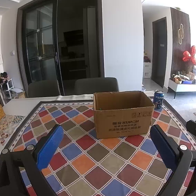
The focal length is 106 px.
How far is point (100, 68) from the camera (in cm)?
151.3
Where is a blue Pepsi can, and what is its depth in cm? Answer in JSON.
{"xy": [157, 99], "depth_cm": 57.8}
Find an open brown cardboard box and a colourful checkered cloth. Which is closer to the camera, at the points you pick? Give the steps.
Open brown cardboard box: pixel (122, 116), depth ≈ 37.6 cm
Colourful checkered cloth: pixel (90, 159), depth ≈ 33.5 cm
Comparison: 33.5 < 37.6
Closer: colourful checkered cloth
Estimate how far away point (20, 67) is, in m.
1.400
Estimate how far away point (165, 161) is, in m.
0.070
